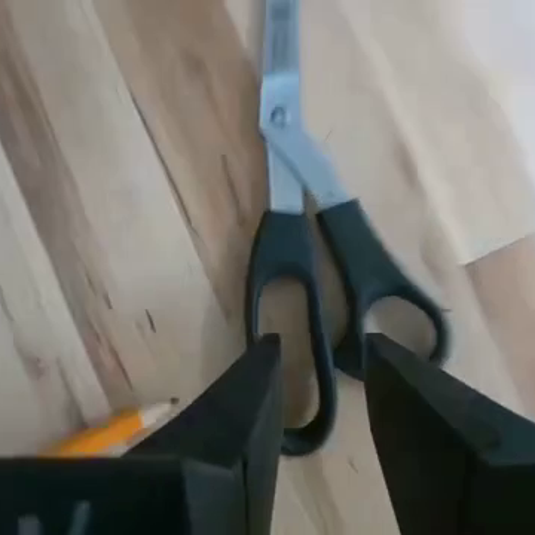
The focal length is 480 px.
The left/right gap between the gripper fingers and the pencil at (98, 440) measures 67 mm to the left.
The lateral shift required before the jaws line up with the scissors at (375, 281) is 19 mm to the right.
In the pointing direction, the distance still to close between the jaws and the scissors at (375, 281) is 56 mm.
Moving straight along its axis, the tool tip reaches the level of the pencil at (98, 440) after 21 mm.
